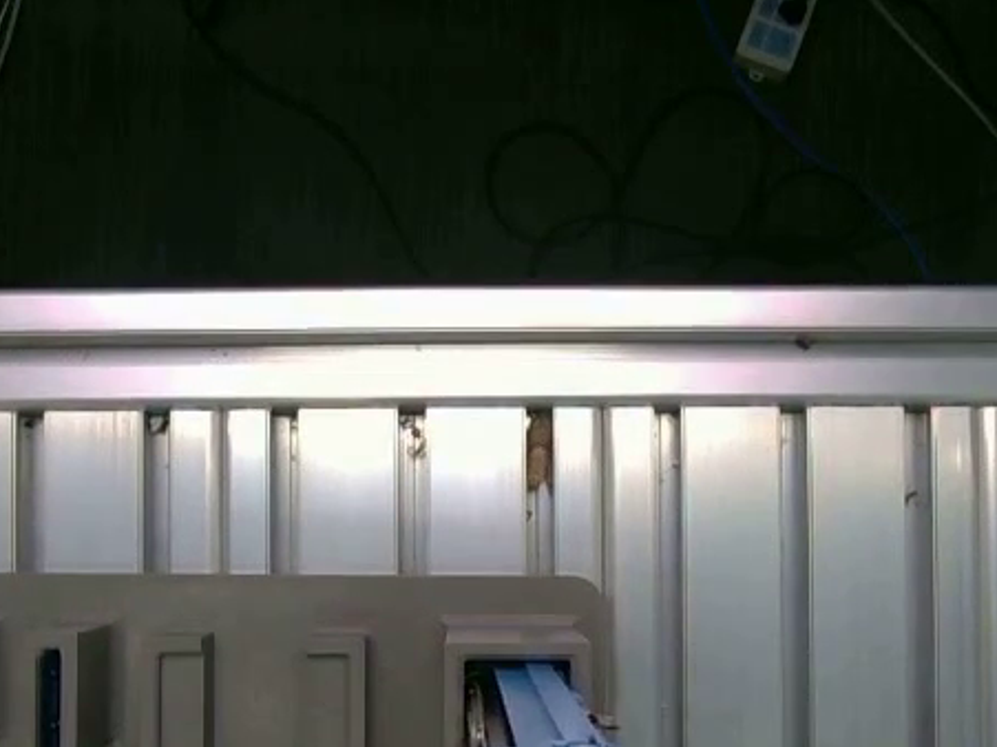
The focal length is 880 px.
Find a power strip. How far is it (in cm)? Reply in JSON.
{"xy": [772, 43], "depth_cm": 110.5}
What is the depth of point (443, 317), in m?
0.274
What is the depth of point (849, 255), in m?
1.116
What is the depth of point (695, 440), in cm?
27.6
